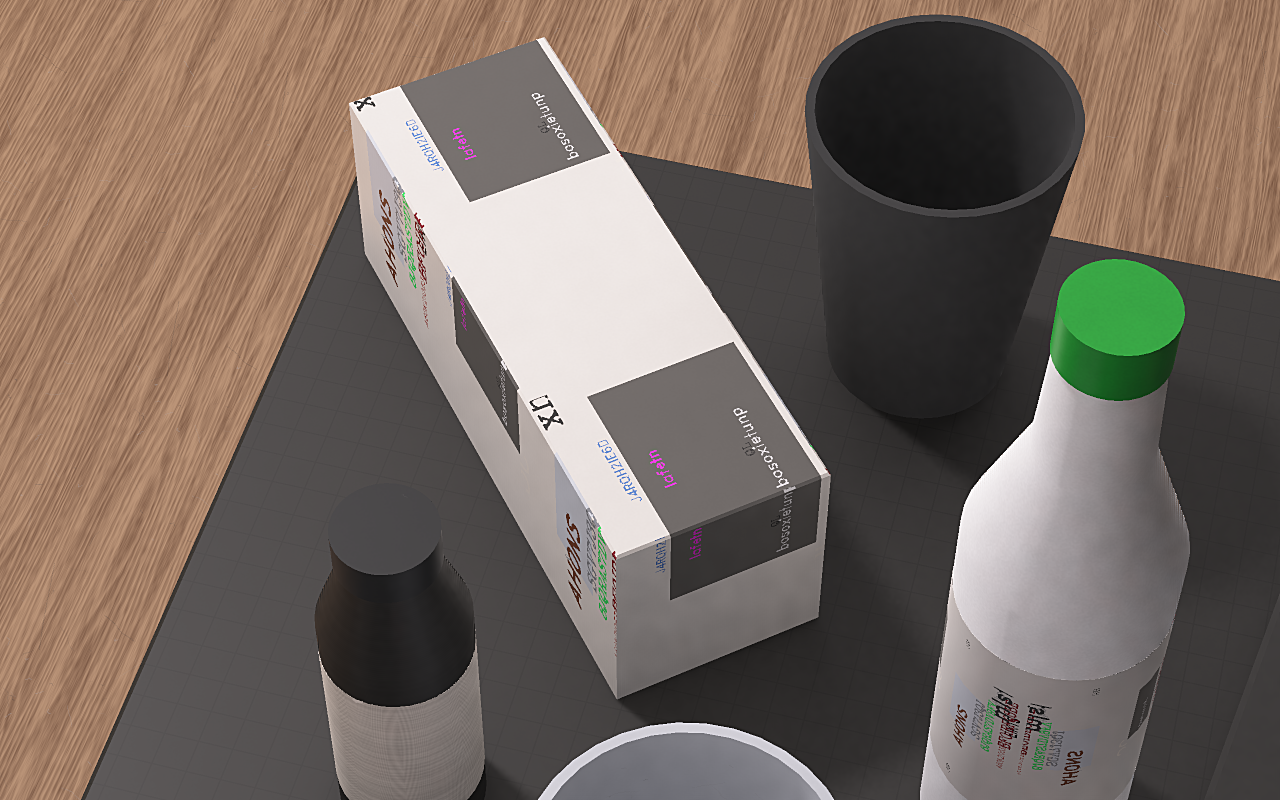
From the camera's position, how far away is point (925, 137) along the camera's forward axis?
0.961m

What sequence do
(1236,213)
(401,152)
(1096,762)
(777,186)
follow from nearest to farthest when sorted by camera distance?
(1096,762) < (401,152) < (777,186) < (1236,213)

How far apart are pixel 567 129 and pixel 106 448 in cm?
92.0

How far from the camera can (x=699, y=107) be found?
1991 millimetres

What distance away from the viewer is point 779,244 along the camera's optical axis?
102.1 cm

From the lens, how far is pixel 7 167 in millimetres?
1955

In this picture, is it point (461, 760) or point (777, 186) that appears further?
point (777, 186)

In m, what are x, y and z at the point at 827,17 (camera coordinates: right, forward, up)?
(0.129, 2.044, 0.264)

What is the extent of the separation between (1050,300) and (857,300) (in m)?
0.102

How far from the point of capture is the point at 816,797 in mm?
757

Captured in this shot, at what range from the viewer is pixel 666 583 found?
34.20 inches

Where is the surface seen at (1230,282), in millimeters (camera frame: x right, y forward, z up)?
(201, 1010, 40)

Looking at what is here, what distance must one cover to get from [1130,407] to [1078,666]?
9.0 centimetres

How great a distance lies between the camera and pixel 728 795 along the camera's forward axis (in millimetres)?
789

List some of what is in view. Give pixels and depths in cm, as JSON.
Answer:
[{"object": "bottle", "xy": [399, 654], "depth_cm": 79.7}]

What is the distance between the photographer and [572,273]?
91.2 centimetres

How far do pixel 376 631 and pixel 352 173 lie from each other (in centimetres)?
118.5

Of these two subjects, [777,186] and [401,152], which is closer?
[401,152]
